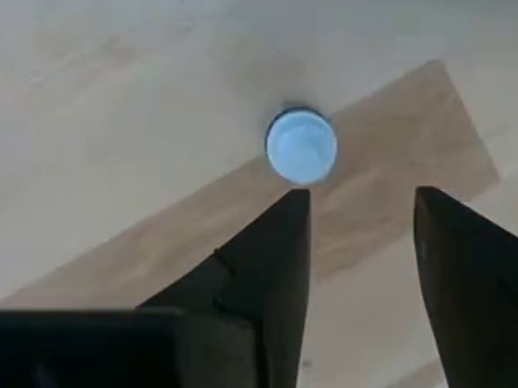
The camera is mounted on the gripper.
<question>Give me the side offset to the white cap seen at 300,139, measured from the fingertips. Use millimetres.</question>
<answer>left 15</answer>
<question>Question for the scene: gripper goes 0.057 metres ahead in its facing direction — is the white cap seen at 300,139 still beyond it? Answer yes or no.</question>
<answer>no</answer>
